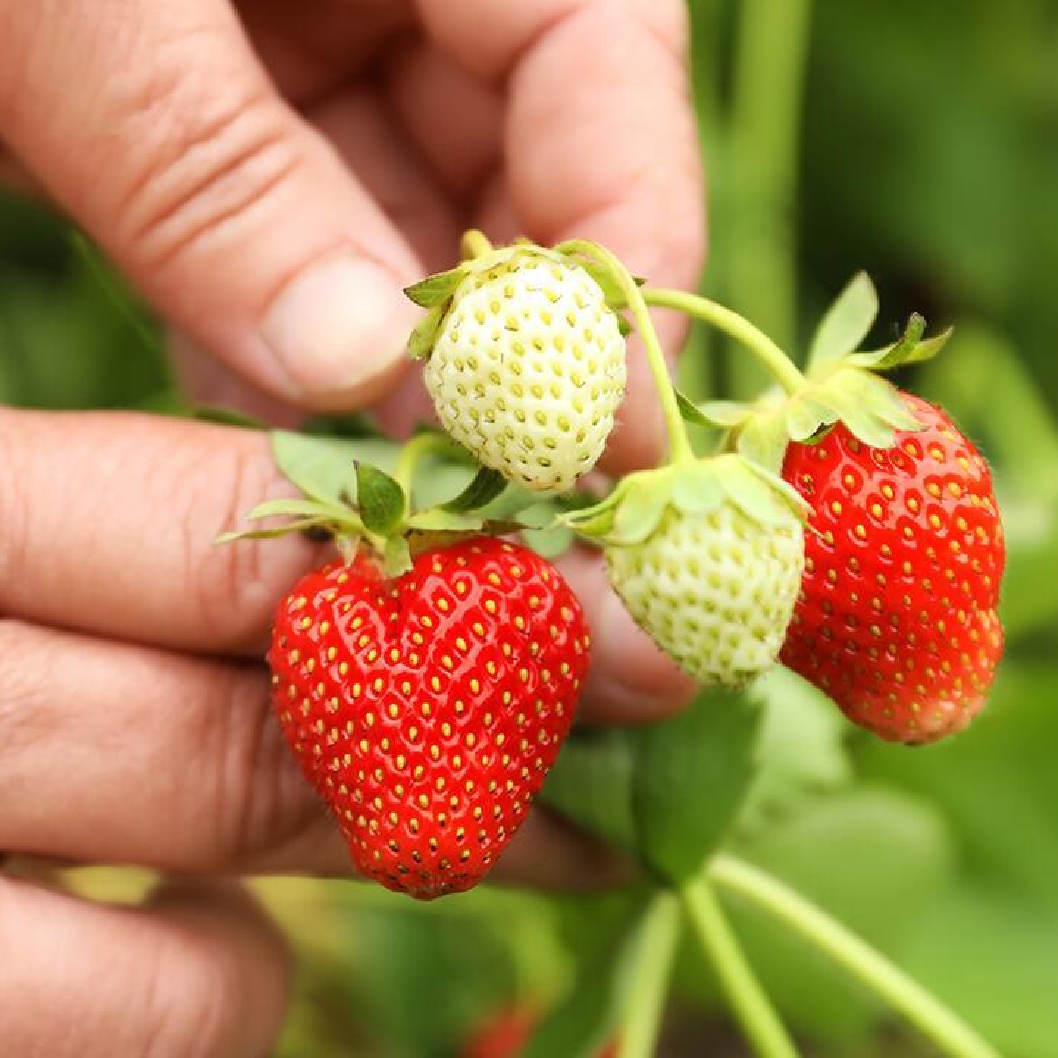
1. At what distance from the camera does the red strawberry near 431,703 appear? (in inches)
9.7 inches
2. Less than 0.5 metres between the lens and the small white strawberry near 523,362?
yes
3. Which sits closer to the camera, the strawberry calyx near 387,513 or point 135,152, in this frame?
the strawberry calyx near 387,513
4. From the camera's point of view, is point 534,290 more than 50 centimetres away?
no
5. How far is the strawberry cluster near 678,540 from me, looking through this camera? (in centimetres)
23.1 centimetres
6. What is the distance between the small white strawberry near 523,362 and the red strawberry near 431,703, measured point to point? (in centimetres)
3.4 centimetres
